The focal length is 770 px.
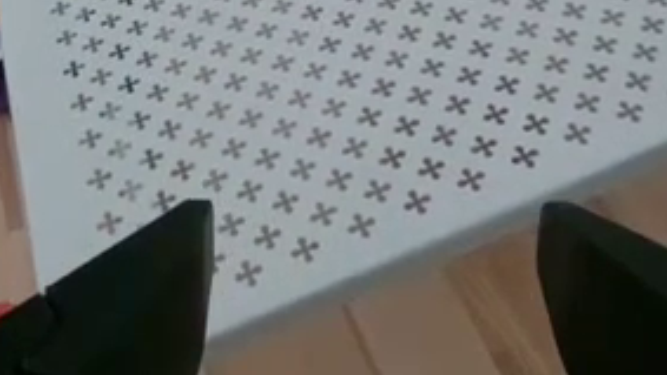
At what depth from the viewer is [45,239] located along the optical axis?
21.8cm

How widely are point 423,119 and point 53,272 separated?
0.11 metres

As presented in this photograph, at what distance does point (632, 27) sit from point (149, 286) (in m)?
0.19

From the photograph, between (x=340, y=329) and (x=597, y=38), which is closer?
(x=597, y=38)

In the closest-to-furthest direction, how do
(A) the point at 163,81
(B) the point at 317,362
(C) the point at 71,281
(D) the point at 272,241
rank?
(C) the point at 71,281
(D) the point at 272,241
(A) the point at 163,81
(B) the point at 317,362

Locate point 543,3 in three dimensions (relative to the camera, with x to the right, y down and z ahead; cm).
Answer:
(6.6, -5.8, 23.8)

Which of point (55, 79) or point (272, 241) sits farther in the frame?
point (55, 79)

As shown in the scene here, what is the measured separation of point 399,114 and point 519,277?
0.14 metres

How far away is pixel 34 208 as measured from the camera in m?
0.22

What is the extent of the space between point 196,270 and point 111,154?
14.7cm

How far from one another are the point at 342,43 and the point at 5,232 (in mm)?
235

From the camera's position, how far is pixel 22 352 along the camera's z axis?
6.5cm

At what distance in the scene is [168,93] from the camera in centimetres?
24.0

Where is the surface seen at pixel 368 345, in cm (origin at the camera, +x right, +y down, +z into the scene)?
(1.4, 6.5, 33.4)

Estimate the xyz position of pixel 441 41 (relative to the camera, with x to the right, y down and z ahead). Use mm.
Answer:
(33, -46, 236)

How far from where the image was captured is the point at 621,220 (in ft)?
1.14

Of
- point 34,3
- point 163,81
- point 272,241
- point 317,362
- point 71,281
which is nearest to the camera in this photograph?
point 71,281

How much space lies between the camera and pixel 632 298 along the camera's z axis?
0.08m

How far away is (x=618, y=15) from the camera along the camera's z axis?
232 millimetres

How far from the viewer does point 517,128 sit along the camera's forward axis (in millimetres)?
215

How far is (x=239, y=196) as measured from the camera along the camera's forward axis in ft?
0.71

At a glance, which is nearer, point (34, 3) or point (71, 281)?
point (71, 281)

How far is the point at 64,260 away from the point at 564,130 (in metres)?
0.14
